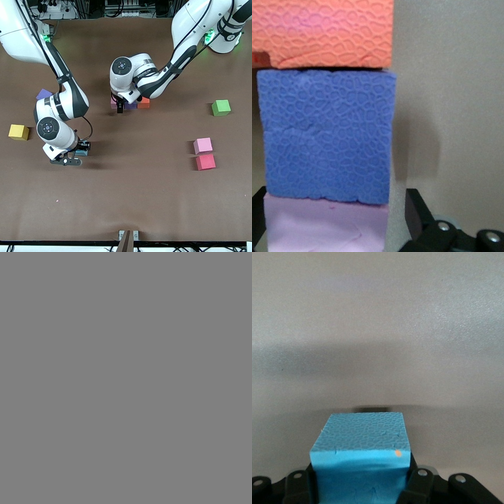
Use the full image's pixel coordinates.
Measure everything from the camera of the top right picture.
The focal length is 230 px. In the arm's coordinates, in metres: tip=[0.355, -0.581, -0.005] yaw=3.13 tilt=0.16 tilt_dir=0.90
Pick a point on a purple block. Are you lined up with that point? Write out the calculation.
Purple block: at (327, 224)
Where the gripper would land: (340, 197)
Offset right in the image ≈ 0.004 m
Offset up in the image ≈ 0.024 m (measured parallel to the ground, though from here the point appears below the landing spot)
Image right, in the arm's axes = (cos(yaw), sin(yaw)) = (cos(3.13), sin(3.13)) = (-1.000, 0.012)
Image up, in the arm's axes = (-sin(yaw), cos(yaw)) = (-0.012, -1.000)
Move = offset right × image right + offset up × image up = 0.004 × (-1.000, 0.012) + 0.024 × (-0.012, -1.000) = (-0.004, -0.024) m
Goal = tip + move = (0.355, -0.581) + (-0.004, -0.024) = (0.351, -0.605) m
Distance to move = √((-0.004)² + (-0.024)²) = 0.024 m
Lined up (within 0.02 m)? 0.024 ≥ 0.02, so no
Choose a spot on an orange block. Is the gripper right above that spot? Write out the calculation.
Orange block: at (319, 18)
Where the gripper would land: (340, 197)
Offset right in the image ≈ 0.005 m (measured parallel to the ground, though from here the point appears left of the landing spot)
Offset up in the image ≈ 0.113 m
Image right, in the arm's axes = (cos(yaw), sin(yaw)) = (cos(3.13), sin(3.13)) = (-1.000, 0.012)
Image up, in the arm's axes = (-sin(yaw), cos(yaw)) = (-0.012, -1.000)
Move = offset right × image right + offset up × image up = 0.005 × (-1.000, 0.012) + 0.113 × (-0.012, -1.000) = (-0.006, -0.113) m
Goal = tip + move = (0.355, -0.581) + (-0.006, -0.113) = (0.349, -0.694) m
Distance to move = √((-0.006)² + (-0.113)²) = 0.113 m
Lined up (within 0.02 m)? 0.113 ≥ 0.02, so no
